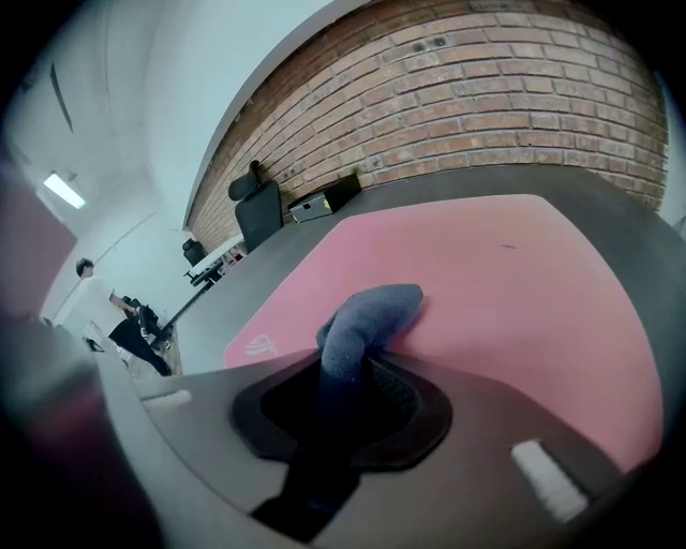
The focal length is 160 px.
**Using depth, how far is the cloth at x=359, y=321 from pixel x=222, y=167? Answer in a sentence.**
The distance of the cloth at x=359, y=321 from pixel x=222, y=167 is about 62.4 inches.

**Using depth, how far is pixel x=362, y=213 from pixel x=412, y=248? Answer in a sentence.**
The distance of pixel x=362, y=213 from pixel x=412, y=248 is about 9.0 inches.

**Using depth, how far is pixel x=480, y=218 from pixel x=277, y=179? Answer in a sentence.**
The distance of pixel x=480, y=218 from pixel x=277, y=179 is about 39.4 inches.

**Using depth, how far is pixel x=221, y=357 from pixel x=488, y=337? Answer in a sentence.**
The distance of pixel x=221, y=357 from pixel x=488, y=337 is about 12.1 inches.

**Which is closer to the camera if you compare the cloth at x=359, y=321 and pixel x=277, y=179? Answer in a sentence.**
Comparing the cloth at x=359, y=321 and pixel x=277, y=179, the smaller distance from the camera belongs to the cloth at x=359, y=321.

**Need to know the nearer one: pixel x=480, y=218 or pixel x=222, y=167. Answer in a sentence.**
When pixel x=480, y=218 and pixel x=222, y=167 are compared by distance to the camera, the closer is pixel x=480, y=218.

